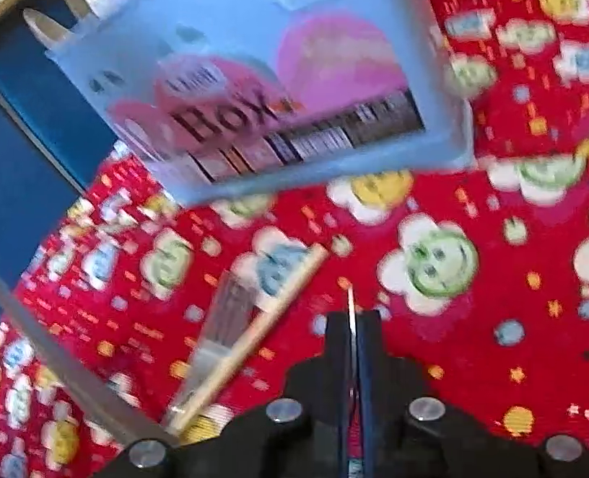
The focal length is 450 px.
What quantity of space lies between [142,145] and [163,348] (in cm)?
11.4

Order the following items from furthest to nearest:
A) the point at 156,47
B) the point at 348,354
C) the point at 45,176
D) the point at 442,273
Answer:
1. the point at 45,176
2. the point at 156,47
3. the point at 442,273
4. the point at 348,354

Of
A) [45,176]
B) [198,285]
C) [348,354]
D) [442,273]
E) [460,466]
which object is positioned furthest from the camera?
[45,176]

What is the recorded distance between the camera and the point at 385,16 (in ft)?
0.487

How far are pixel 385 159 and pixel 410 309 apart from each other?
0.255 ft

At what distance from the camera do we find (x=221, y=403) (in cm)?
17.5

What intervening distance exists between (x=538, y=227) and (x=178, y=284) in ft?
0.577

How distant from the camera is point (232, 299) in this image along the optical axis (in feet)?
0.671

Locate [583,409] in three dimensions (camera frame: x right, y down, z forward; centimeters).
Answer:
(8.0, 5.1, 10.0)

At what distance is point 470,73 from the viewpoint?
0.780 ft

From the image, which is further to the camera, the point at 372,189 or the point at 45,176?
the point at 45,176

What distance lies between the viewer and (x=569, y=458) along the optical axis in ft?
0.191

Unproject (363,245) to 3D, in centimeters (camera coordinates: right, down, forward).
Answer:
(2.9, 0.3, 18.4)

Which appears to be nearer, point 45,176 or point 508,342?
point 508,342

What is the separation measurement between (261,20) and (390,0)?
50mm

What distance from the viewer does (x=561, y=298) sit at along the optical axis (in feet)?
0.404

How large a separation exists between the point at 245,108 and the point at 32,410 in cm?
23.4

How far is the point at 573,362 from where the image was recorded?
0.362 ft

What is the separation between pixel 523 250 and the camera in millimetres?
139

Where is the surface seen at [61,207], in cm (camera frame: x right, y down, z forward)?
(-38.0, -4.4, 64.9)

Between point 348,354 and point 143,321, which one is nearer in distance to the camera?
point 348,354

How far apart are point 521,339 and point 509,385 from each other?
16mm

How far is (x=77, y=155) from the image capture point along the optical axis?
2.117 ft
